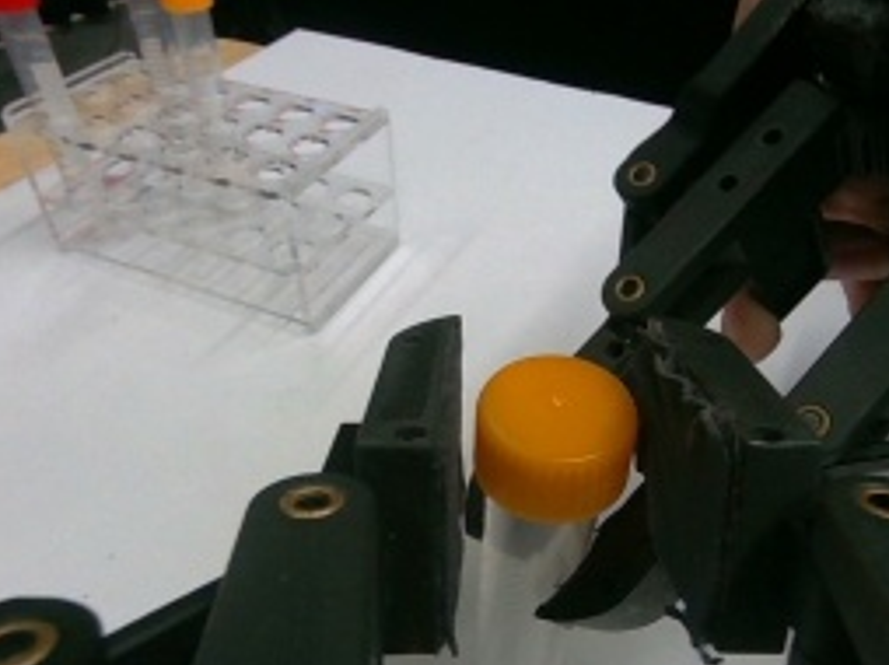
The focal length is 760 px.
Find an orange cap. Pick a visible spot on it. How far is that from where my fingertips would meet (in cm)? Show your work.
Where the fingertips would meet: pixel (547, 408), depth ≈ 11.4 cm
Orange cap: pixel (558, 414), depth ≈ 9.1 cm
Ahead = object depth - fingertip depth = 9.1 - 11.4 = -2.3 cm
Right of the fingertips ≈ -0.1 cm
Down from the fingertips ≈ -0.1 cm
Distance = √(ahead² + right² + down²) = √((-2.3)² + (-0.1)² + (-0.1)²) = 2.3 cm
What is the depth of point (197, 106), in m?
0.349
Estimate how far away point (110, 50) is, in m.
2.137
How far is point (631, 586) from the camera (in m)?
0.112
